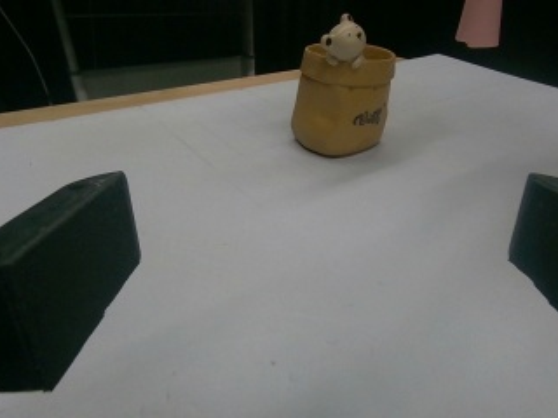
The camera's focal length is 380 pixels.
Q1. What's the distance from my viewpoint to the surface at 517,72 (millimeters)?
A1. 660 millimeters.

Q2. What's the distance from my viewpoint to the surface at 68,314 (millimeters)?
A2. 67 millimeters.

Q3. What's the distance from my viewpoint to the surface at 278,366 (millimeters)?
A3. 158 millimeters.

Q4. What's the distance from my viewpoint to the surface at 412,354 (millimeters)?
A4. 163 millimeters.

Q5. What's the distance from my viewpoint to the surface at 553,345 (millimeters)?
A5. 166 millimeters.

